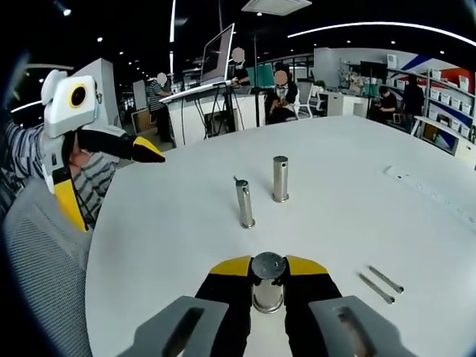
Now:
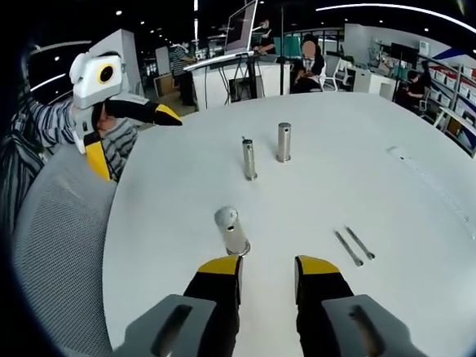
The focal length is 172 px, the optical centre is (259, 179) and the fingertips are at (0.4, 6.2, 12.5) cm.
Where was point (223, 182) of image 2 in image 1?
[215, 232]
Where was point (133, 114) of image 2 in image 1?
[108, 148]
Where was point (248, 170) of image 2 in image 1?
[244, 217]
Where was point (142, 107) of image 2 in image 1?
[118, 140]
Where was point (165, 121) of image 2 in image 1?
[144, 157]
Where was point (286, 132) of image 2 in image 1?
[283, 167]
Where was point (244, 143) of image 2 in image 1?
[237, 185]
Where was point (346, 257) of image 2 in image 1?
[375, 297]
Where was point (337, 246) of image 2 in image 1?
[364, 289]
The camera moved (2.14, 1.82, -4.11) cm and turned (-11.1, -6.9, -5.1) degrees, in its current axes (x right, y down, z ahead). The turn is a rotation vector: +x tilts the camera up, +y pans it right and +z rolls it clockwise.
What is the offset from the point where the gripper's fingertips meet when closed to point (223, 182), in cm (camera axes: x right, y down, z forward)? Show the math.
In image 1: (215, 232)
Lens distortion: too large to triangulate
Depth: about 25.6 cm
Right of the camera = (x - centre x) * depth / focal length = (223 - 259) * 25.6 / 172 = -5.4 cm
Down from the camera = (y - centre y) * depth / focal length = (182 - 179) * 25.6 / 172 = 0.4 cm
Offset = (right, down, depth) - fingertips = (-5.4, 0.4, 25.6) - (0.4, 6.2, 12.5) = (-5.8, -5.8, 13.1) cm
Between the fingers? no
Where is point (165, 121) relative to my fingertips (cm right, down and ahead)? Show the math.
In image 1: (144, 157)
Lens distortion: too large to triangulate
Depth: about 21.5 cm
Right of the camera: about -13.9 cm
Down from the camera: about -8.5 cm
Offset = (right, down, depth) - fingertips = (-13.9, -8.5, 21.5) - (0.4, 6.2, 12.5) = (-14.3, -14.7, 9.0) cm
Between the fingers? no
